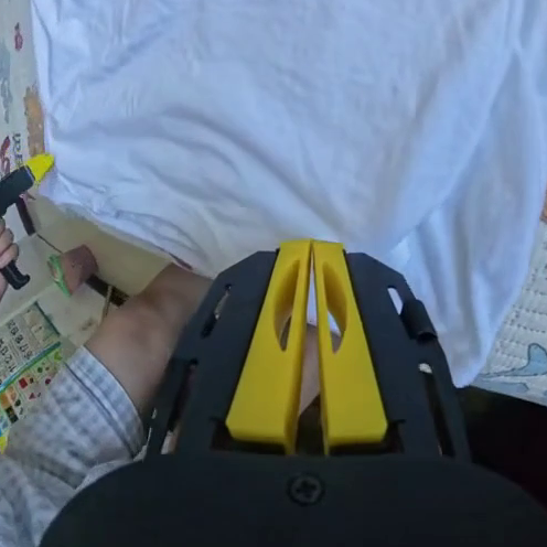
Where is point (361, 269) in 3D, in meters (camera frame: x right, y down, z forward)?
(0.029, -0.001, 0.100)

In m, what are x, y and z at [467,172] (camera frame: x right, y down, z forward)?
(0.091, -0.047, 0.123)

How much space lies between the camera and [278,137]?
169mm

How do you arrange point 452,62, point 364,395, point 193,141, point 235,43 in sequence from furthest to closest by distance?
point 193,141, point 235,43, point 452,62, point 364,395

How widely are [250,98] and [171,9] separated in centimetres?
9.5

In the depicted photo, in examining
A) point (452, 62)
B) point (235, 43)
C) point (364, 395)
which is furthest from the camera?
point (235, 43)

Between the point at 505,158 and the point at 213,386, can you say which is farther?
the point at 505,158

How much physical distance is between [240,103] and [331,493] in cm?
19.0

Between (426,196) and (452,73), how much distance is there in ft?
0.202

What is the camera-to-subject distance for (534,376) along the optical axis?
15.3cm

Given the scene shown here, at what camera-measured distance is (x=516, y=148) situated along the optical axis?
0.339ft

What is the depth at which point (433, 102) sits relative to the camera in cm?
11.5

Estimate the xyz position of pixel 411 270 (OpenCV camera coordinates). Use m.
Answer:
(0.079, -0.001, 0.166)

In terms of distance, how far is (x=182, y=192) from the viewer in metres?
0.236

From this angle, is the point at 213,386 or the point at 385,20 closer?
the point at 213,386

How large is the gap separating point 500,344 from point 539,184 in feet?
0.336

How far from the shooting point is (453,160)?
0.124 meters

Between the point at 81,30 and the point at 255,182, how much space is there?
0.254 m

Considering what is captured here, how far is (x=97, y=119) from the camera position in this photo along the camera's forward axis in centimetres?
25.9

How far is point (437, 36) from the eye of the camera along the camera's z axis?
0.321ft

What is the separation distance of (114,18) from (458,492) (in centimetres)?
33.4

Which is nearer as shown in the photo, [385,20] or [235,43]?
[385,20]

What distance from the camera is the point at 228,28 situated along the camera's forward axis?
0.147m
